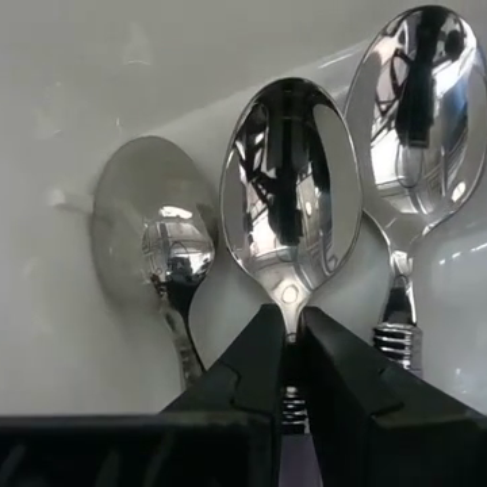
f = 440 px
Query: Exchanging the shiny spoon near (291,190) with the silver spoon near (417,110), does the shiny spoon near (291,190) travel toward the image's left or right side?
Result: right
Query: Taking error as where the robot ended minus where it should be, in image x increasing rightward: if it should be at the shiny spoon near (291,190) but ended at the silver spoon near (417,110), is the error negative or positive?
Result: positive
